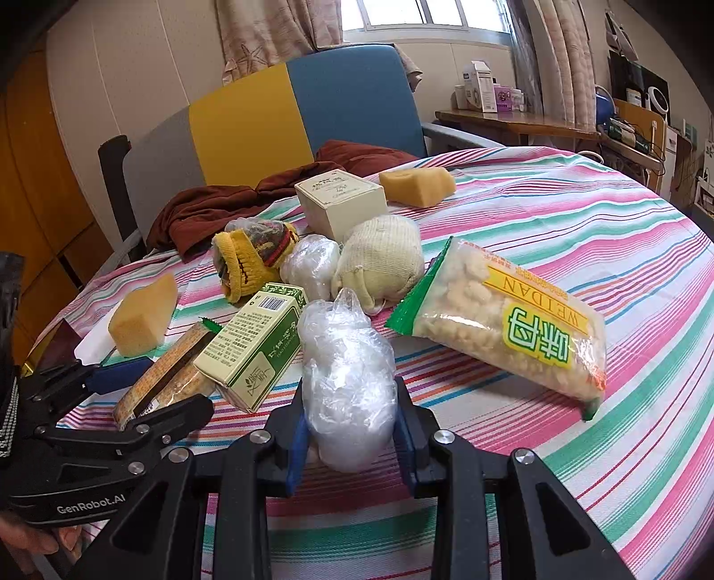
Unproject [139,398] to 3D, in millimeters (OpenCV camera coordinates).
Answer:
(-130, 54, 126)

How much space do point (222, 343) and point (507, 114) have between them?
114.5 centimetres

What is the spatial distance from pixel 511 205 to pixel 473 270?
194mm

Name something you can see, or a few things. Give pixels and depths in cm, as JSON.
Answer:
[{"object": "cream cloth ball", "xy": [378, 262], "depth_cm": 14.8}, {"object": "orange sponge", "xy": [417, 185], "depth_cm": 24.2}, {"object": "small plastic-wrapped ball", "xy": [310, 262], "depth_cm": 16.3}]

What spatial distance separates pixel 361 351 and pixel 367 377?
0.011 meters

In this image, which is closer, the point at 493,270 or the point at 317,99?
the point at 493,270

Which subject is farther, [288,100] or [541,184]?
[288,100]

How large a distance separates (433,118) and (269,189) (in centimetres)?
107.1

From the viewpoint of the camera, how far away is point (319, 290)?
0.161m

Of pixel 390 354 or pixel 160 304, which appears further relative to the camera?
pixel 160 304

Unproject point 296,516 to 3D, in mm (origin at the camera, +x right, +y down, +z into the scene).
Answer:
(-22, 84, 88)

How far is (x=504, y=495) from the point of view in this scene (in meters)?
0.057

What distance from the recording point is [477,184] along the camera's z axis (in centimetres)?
28.4

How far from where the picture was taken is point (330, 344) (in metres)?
0.106

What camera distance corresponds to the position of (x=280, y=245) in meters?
0.192

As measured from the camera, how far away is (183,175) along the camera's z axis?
75.0cm

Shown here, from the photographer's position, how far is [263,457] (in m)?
0.071

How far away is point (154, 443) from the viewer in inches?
3.42
